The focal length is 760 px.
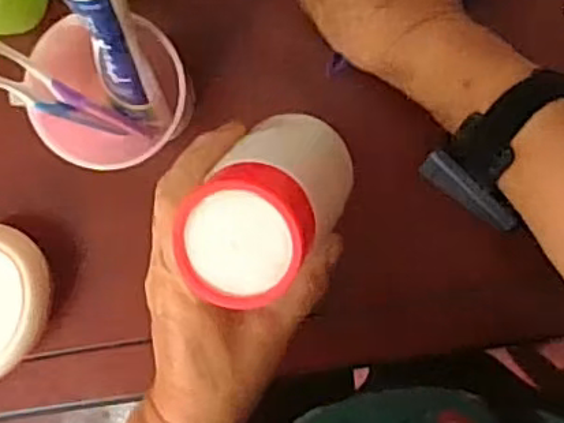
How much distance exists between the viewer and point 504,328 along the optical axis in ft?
1.81

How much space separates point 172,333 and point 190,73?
25.2cm

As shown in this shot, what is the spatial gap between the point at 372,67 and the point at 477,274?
186 mm

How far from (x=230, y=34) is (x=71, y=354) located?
0.28 metres

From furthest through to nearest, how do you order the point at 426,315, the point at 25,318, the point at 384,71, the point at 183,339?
1. the point at 426,315
2. the point at 25,318
3. the point at 384,71
4. the point at 183,339

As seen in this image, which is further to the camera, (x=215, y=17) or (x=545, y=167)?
(x=215, y=17)

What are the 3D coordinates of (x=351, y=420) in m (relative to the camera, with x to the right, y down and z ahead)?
(0.043, 0.128, 0.469)

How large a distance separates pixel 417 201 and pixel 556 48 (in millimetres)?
143

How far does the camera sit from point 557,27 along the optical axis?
1.739 ft

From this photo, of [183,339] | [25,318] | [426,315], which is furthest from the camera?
[426,315]

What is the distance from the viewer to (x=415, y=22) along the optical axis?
0.45m

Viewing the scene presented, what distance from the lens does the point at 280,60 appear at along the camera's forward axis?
0.57m

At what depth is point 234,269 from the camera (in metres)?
0.33

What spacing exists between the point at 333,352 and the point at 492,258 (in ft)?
0.47

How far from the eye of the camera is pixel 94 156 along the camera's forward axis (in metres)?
0.57

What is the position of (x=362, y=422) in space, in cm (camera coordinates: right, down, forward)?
(4.9, 12.8, 46.6)

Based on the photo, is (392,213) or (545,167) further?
(392,213)

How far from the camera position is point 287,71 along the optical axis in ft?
1.89

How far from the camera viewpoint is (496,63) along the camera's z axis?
0.42 m

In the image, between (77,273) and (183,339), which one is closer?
(183,339)

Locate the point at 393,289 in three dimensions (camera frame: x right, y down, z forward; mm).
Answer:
(86, 60, 588)

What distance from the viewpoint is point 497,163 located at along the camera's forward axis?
41.6 centimetres

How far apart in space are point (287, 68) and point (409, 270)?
7.02 inches
